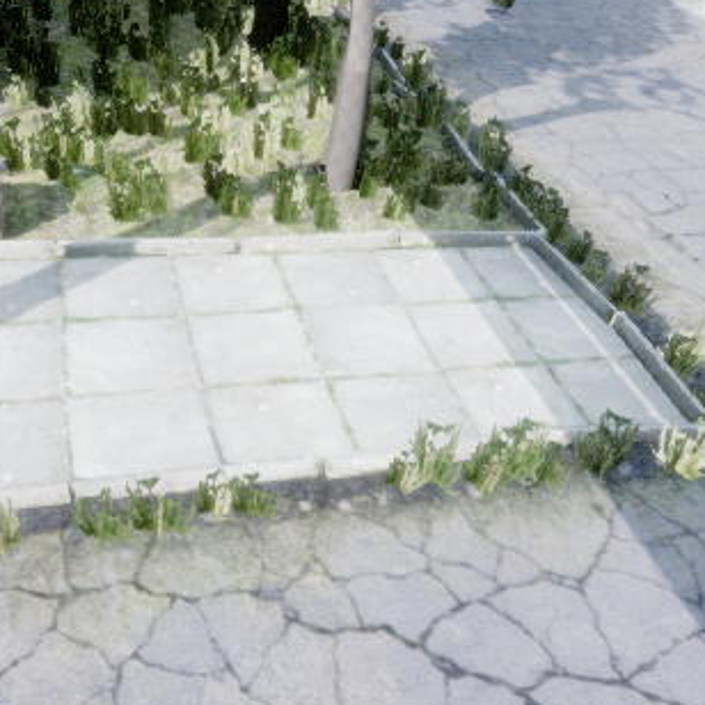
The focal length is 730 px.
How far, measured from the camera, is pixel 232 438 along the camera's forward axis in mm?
5255

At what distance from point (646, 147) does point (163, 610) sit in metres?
10.00

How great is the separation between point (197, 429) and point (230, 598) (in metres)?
1.45

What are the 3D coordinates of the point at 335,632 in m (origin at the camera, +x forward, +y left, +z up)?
(4.03, 0.10, -1.64)

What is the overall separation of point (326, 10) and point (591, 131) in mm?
5959

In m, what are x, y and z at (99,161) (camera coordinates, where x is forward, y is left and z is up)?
(8.19, 2.71, 1.94)

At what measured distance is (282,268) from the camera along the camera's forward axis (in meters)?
7.28

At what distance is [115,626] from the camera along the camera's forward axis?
3848 mm

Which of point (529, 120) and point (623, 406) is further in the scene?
point (529, 120)

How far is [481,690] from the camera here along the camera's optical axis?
3.87 m

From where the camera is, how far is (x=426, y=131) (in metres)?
10.7

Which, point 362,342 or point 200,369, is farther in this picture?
point 362,342

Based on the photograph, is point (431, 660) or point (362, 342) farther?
point (362, 342)

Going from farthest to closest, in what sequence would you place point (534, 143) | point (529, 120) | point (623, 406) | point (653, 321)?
1. point (529, 120)
2. point (534, 143)
3. point (653, 321)
4. point (623, 406)

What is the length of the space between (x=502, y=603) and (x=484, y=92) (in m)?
9.67

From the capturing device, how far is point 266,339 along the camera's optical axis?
6.30 metres

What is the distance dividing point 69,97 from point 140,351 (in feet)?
15.6

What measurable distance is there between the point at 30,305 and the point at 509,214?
5.39m

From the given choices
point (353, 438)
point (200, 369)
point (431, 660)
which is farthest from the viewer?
point (200, 369)

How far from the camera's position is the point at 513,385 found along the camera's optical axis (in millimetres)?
6284

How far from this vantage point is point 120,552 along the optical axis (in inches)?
168

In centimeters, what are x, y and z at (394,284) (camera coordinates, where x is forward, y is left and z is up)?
(734, -38, 58)

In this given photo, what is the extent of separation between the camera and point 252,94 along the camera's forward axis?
10.4 metres
